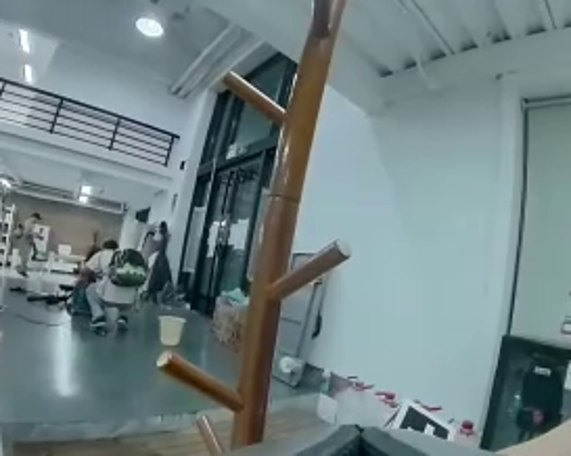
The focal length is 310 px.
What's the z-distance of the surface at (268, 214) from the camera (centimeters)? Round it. 29 centimeters
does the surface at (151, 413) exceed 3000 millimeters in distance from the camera No
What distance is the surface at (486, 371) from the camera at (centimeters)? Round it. 147 centimeters
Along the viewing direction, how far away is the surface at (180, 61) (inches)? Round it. 241 inches
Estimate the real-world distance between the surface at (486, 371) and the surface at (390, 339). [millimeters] 712 millimeters
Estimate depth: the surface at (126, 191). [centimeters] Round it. 665 centimeters
